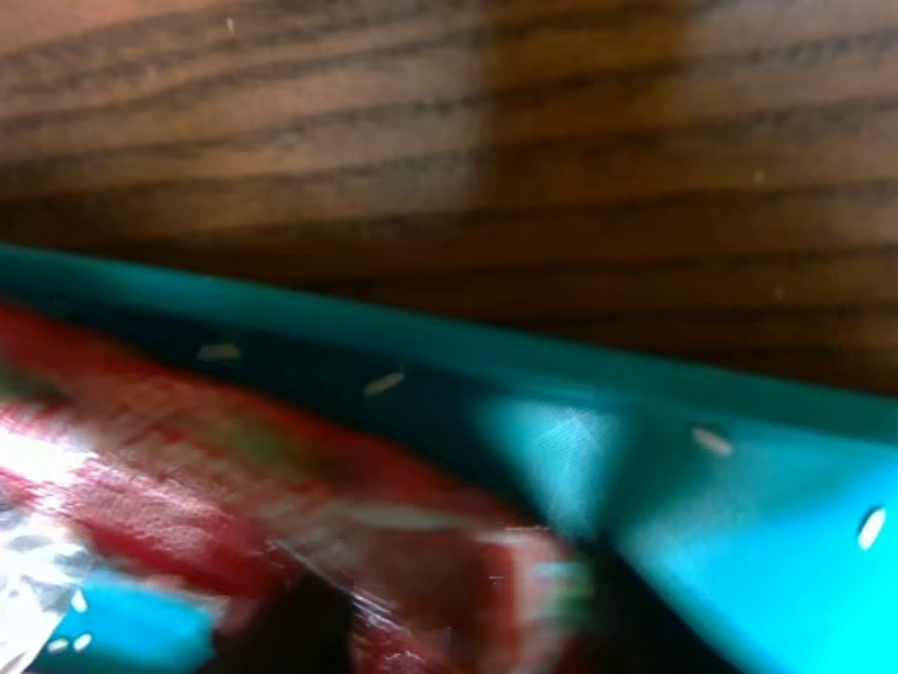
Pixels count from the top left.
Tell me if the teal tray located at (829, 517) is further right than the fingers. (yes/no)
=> yes
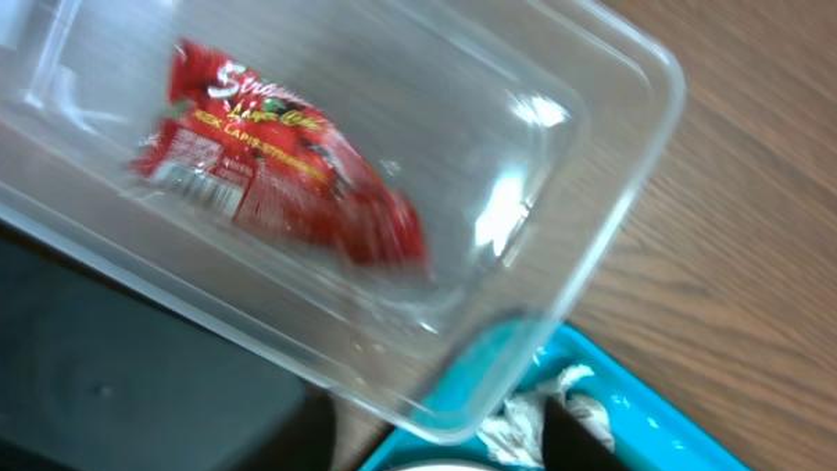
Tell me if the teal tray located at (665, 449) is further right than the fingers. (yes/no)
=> yes
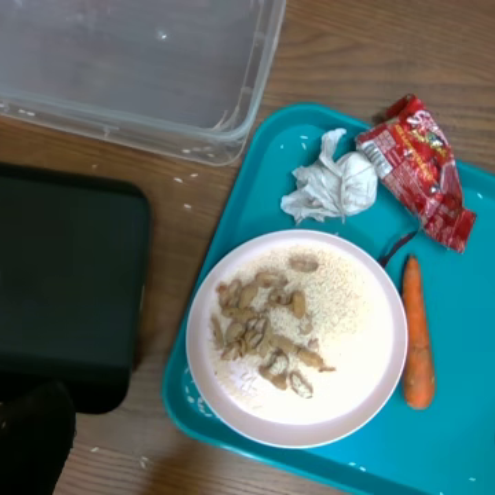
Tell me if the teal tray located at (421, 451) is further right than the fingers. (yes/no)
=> yes
